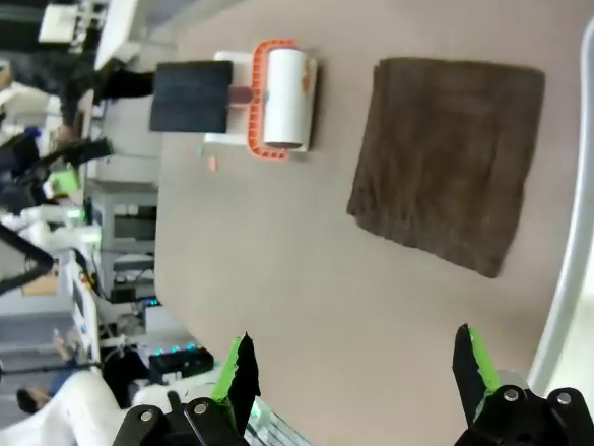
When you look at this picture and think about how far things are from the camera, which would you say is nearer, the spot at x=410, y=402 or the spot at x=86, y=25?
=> the spot at x=410, y=402
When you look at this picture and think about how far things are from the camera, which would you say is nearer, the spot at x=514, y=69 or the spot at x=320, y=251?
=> the spot at x=514, y=69
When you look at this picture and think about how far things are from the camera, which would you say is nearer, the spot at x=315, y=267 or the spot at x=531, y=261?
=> the spot at x=531, y=261
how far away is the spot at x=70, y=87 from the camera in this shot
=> 60.8 inches
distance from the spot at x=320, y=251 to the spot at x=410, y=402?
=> 7.3 inches
